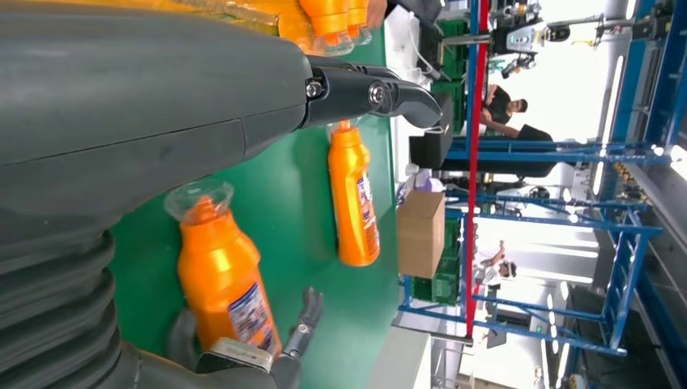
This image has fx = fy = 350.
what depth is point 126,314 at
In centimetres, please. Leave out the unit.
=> 31.0
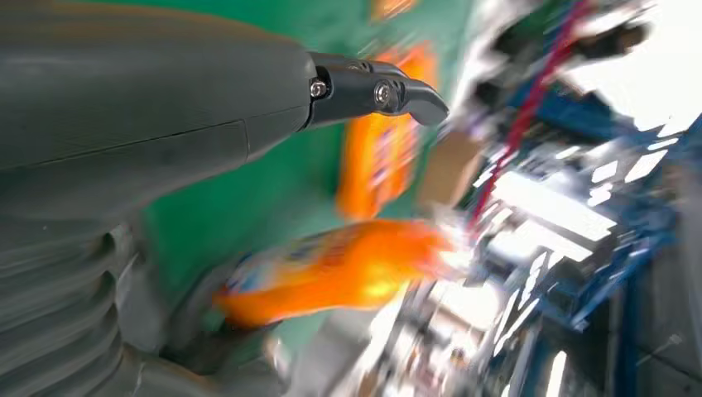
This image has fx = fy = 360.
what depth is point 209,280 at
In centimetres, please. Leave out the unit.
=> 41.7
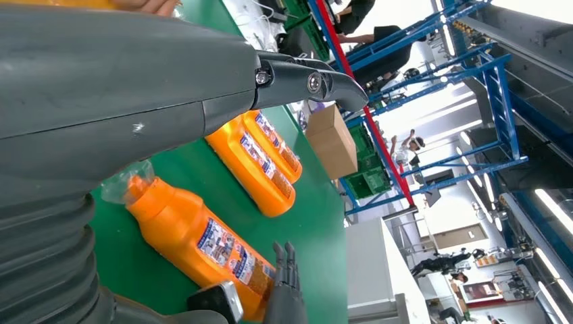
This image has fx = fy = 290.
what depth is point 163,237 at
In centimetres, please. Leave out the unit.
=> 33.6
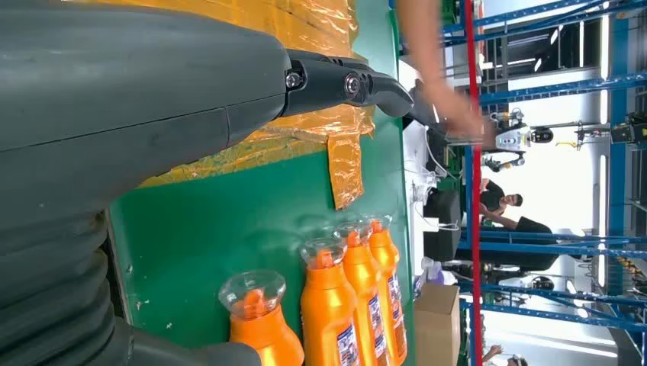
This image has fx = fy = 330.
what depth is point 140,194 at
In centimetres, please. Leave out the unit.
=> 26.0
